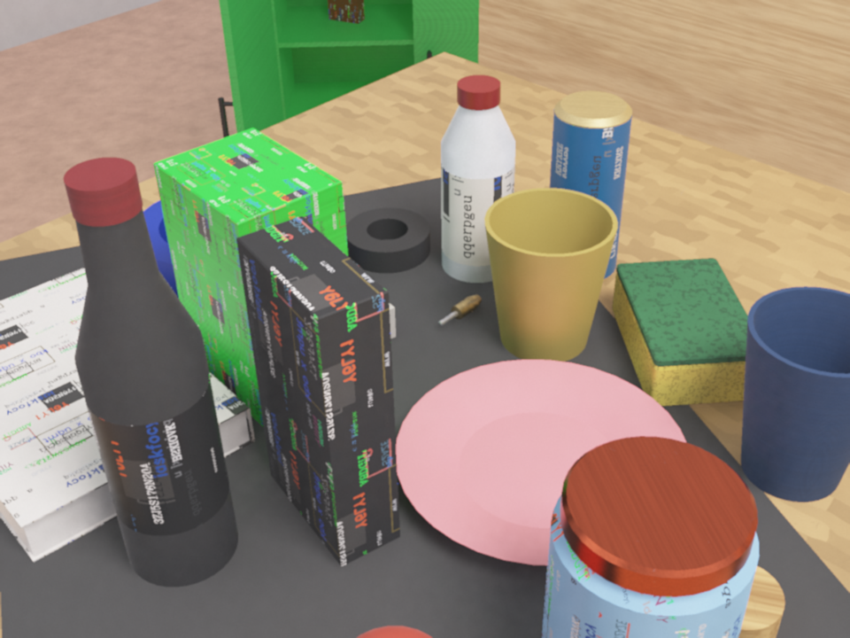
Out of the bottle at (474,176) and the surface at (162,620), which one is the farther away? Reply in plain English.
The bottle at (474,176) is farther.
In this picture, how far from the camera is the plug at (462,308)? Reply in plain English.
Roughly 74 centimeters.
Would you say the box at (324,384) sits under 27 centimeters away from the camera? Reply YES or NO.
NO
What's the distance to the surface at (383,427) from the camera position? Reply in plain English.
I'd estimate 53 centimeters.
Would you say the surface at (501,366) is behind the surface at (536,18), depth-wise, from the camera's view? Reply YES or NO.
NO
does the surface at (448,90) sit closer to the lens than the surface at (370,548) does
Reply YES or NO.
NO
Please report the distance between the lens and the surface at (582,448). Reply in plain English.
Depth: 63 centimeters.
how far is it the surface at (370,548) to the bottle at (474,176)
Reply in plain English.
It's about 28 centimeters.
